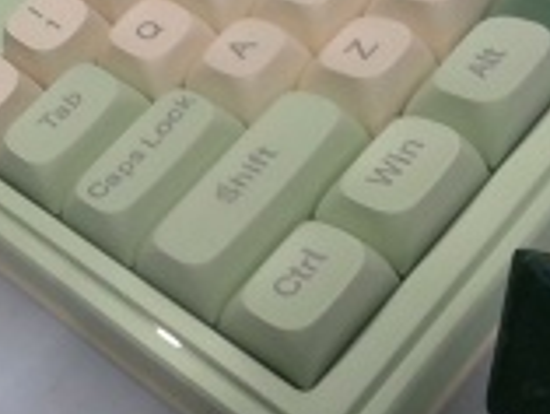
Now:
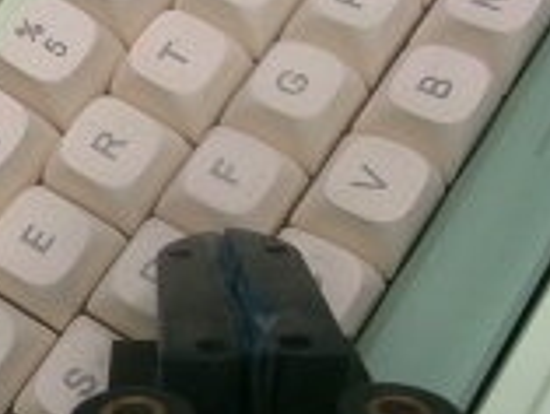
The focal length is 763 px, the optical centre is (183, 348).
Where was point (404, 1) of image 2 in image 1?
out of view
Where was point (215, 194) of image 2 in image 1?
out of view
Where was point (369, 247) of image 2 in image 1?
out of view
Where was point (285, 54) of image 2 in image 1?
out of view
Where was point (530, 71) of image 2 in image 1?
out of view
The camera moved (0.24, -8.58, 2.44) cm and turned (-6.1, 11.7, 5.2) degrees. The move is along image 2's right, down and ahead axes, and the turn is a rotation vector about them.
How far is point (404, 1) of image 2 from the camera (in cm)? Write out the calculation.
In image 1: out of view, so can't triangulate
Estimated depth ≈ 12.1 cm
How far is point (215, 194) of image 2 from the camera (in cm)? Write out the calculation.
In image 1: out of view, so can't triangulate
Estimated depth ≈ 11.2 cm
